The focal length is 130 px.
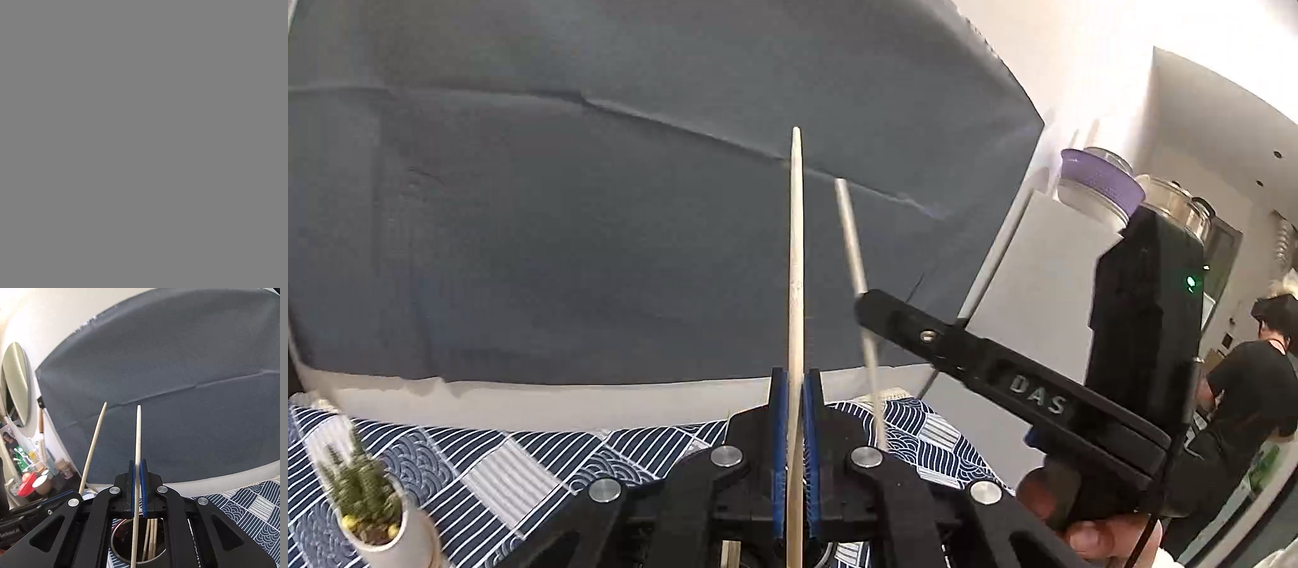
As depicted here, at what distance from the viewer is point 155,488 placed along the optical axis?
82mm

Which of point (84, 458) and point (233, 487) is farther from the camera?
point (84, 458)

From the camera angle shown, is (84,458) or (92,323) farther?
(84,458)

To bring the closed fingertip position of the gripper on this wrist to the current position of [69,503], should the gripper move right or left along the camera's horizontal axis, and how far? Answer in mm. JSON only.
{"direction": "left", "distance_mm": 37}

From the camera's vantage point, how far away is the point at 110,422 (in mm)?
408

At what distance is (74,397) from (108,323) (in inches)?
10.71

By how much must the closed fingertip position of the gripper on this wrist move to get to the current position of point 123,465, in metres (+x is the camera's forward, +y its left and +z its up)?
(0.341, 0.056, -0.099)

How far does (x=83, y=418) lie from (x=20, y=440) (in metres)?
0.82

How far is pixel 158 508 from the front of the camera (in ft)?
0.22

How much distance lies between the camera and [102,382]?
36.2 cm

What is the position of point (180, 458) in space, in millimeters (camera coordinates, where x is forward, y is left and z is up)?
(386, -125, -93)

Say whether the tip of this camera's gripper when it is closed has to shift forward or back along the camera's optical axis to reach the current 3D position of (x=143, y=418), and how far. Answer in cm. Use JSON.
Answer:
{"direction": "forward", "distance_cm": 24.1}

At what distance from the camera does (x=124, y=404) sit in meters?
0.37

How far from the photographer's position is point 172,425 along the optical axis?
0.35 m

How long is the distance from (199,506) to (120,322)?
40.3 centimetres

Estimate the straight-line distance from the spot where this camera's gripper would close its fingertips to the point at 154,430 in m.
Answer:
0.25

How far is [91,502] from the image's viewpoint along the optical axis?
0.228 ft

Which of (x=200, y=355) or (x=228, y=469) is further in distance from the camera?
(x=228, y=469)

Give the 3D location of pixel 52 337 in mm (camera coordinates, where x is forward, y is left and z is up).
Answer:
(342, 337, 361)

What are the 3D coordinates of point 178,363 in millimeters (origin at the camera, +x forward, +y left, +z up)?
(284, -94, 155)

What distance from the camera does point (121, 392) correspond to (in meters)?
0.36

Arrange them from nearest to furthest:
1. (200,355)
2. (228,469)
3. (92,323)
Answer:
(200,355) < (92,323) < (228,469)

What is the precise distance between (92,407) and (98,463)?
0.774 feet

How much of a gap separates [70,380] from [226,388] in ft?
1.57

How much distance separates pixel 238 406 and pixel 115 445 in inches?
15.52

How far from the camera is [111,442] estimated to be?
44.0cm

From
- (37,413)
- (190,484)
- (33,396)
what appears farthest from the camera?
(37,413)
